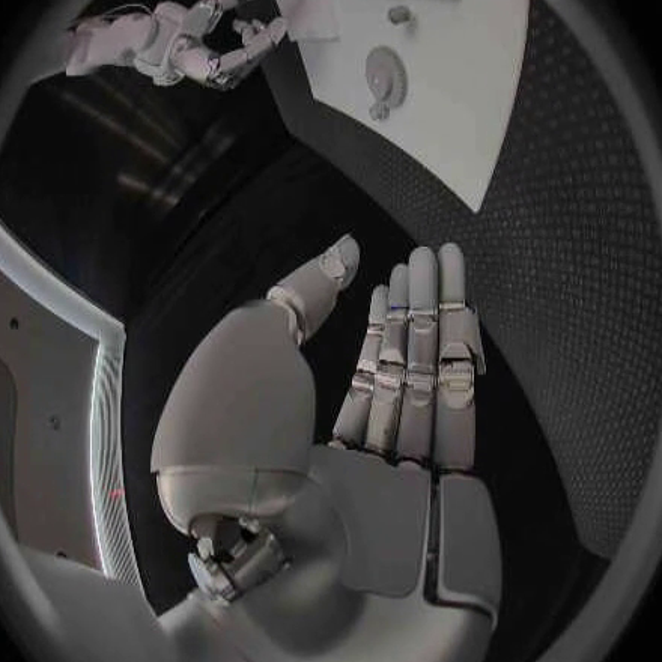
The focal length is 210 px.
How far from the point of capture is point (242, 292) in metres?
1.10

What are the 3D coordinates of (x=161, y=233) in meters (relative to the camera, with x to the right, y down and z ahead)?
(-1.371, -0.639, 1.265)

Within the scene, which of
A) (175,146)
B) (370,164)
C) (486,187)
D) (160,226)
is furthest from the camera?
(160,226)

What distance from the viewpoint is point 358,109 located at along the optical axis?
0.838 ft

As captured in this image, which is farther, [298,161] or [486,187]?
[298,161]

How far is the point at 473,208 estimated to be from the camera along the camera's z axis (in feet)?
0.62

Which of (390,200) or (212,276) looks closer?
(390,200)

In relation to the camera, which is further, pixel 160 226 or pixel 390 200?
pixel 160 226

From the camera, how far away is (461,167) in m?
0.17

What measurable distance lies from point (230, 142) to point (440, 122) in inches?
64.99

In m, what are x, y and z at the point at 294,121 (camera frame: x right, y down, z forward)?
(-0.110, -0.526, 0.512)

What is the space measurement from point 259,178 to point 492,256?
172.5 centimetres

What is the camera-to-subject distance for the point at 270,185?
1.37 m

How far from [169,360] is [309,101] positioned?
4.468 feet

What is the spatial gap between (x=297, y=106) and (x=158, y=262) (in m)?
1.69

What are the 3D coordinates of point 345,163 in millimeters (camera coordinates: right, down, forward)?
(36, -315, 424)

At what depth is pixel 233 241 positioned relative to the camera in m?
1.26

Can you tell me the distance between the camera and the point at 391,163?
0.28m

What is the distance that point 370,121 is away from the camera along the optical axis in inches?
10.00

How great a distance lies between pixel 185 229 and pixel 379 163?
175.0cm

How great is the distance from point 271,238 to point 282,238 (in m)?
0.08

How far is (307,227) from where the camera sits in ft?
3.77

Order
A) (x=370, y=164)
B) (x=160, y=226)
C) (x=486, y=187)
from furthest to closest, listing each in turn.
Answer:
(x=160, y=226), (x=370, y=164), (x=486, y=187)
